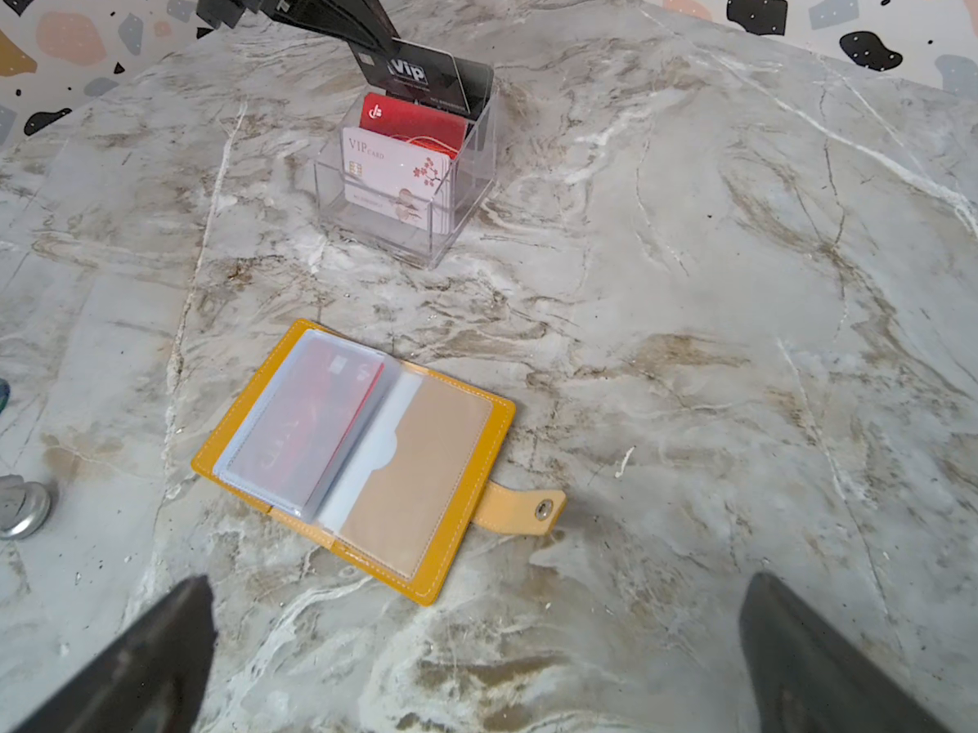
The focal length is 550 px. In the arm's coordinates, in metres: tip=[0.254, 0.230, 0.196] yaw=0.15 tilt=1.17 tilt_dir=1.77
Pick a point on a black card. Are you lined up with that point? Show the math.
Black card: pixel (428, 76)
Where the gripper would land if it went straight down: (525, 714)
Error right in the image ~ -0.045 m
Error up in the image ~ 0.349 m
Image right, in the arm's axes = (cos(yaw), sin(yaw)) = (cos(0.15), sin(0.15)) = (0.989, 0.149)
Image up, in the arm's axes = (-sin(yaw), cos(yaw)) = (-0.149, 0.989)
Move = error right * image right + error up * image up = -0.045 * (0.989, 0.149) + 0.349 * (-0.149, 0.989) = (-0.097, 0.338) m
New position = tip + move = (0.254, 0.230) + (-0.097, 0.338) = (0.157, 0.568) m
Length of the move = sqrt((-0.097)**2 + 0.338**2) = 0.352 m
Lined up (within 0.02 m)? 0.352 >= 0.02, so no
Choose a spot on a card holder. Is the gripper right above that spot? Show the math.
Card holder: pixel (428, 468)
Where the gripper would land if it went straight down: (525, 714)
Error right in the image ~ -0.044 m
Error up in the image ~ 0.098 m
Image right, in the arm's axes = (cos(yaw), sin(yaw)) = (cos(0.15), sin(0.15)) = (0.989, 0.149)
Image up, in the arm's axes = (-sin(yaw), cos(yaw)) = (-0.149, 0.989)
Move = error right * image right + error up * image up = -0.044 * (0.989, 0.149) + 0.098 * (-0.149, 0.989) = (-0.058, 0.090) m
New position = tip + move = (0.254, 0.230) + (-0.058, 0.090) = (0.196, 0.320) m
Length of the move = sqrt((-0.058)**2 + 0.090**2) = 0.107 m
Lined up (within 0.02 m)? 0.107 >= 0.02, so no
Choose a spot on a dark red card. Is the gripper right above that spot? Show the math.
Dark red card: pixel (420, 132)
Where the gripper would land if it went straight down: (525, 714)
Error right in the image ~ -0.052 m
Error up in the image ~ 0.309 m
Image right, in the arm's axes = (cos(yaw), sin(yaw)) = (cos(0.15), sin(0.15)) = (0.989, 0.149)
Image up, in the arm's axes = (-sin(yaw), cos(yaw)) = (-0.149, 0.989)
Move = error right * image right + error up * image up = -0.052 * (0.989, 0.149) + 0.309 * (-0.149, 0.989) = (-0.097, 0.298) m
New position = tip + move = (0.254, 0.230) + (-0.097, 0.298) = (0.157, 0.528) m
Length of the move = sqrt((-0.097)**2 + 0.298**2) = 0.313 m
Lined up (within 0.02 m)? 0.313 >= 0.02, so no
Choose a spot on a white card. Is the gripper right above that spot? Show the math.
White card: pixel (397, 181)
Where the gripper would land if it went straight down: (525, 714)
Error right in the image ~ -0.070 m
Error up in the image ~ 0.284 m
Image right, in the arm's axes = (cos(yaw), sin(yaw)) = (cos(0.15), sin(0.15)) = (0.989, 0.149)
Image up, in the arm's axes = (-sin(yaw), cos(yaw)) = (-0.149, 0.989)
Move = error right * image right + error up * image up = -0.070 * (0.989, 0.149) + 0.284 * (-0.149, 0.989) = (-0.112, 0.270) m
New position = tip + move = (0.254, 0.230) + (-0.112, 0.270) = (0.142, 0.500) m
Length of the move = sqrt((-0.112)**2 + 0.270**2) = 0.292 m
Lined up (within 0.02 m)? 0.292 >= 0.02, so no
